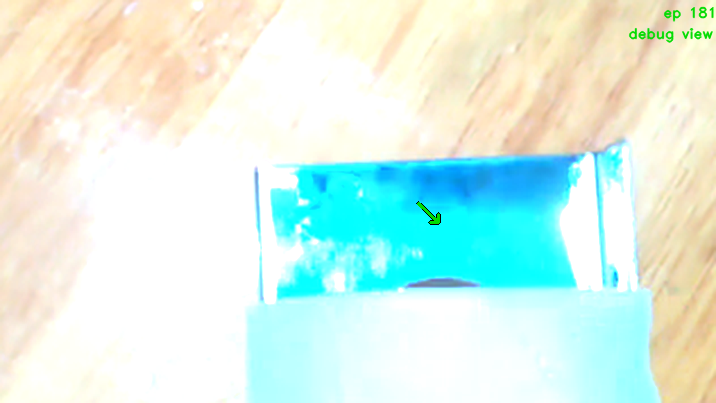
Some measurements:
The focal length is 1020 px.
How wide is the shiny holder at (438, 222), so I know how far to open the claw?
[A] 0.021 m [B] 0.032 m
B
